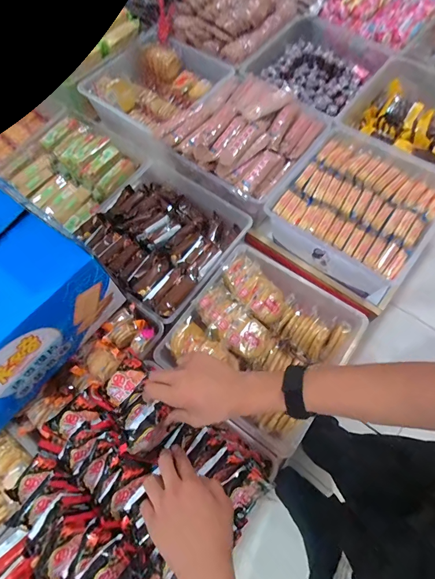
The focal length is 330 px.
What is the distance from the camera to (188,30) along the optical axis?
796mm

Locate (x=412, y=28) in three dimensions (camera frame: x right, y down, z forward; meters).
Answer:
(0.445, -0.597, 0.763)

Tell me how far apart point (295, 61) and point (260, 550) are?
5.003 feet

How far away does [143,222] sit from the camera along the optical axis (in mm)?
677

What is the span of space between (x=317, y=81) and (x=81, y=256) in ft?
2.477

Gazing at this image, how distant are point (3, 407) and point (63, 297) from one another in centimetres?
26.7

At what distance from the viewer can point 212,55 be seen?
2.622 ft

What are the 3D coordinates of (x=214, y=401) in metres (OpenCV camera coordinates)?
(-0.004, 0.137, 0.408)

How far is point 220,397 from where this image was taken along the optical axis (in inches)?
16.07

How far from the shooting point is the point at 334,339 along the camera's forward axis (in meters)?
0.656

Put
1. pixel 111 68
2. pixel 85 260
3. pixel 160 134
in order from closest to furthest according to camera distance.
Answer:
pixel 85 260 < pixel 160 134 < pixel 111 68

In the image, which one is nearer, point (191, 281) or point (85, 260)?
point (85, 260)

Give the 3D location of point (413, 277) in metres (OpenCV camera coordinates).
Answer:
(0.803, -0.049, 1.366)

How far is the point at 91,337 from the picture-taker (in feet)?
2.019

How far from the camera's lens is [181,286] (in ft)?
2.067

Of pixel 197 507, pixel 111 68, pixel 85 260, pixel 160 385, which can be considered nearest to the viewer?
pixel 197 507

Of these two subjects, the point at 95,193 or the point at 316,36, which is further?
the point at 316,36

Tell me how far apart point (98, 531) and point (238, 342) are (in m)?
0.341

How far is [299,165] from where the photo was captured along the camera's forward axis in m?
0.711

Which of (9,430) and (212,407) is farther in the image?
(9,430)

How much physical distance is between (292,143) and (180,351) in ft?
1.608

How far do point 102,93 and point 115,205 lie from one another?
1.022 ft

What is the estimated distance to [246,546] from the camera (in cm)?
115.2
